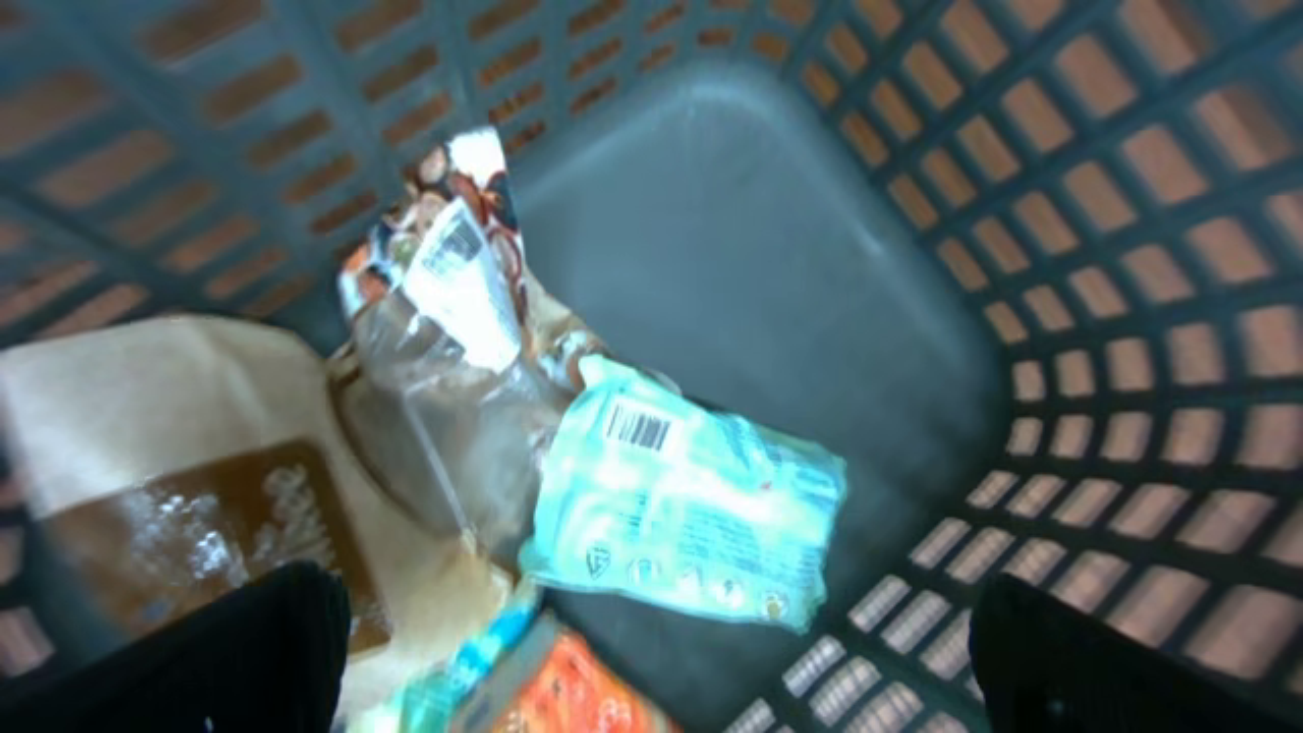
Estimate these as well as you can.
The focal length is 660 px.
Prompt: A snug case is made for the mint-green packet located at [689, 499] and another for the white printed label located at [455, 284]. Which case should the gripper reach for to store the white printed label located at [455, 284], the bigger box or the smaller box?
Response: The smaller box.

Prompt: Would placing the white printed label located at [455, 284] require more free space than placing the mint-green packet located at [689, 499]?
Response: No.

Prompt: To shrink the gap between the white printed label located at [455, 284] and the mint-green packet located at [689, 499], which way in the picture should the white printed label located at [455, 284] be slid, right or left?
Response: Right.

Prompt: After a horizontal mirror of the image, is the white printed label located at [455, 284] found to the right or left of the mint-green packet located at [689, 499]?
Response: Right.

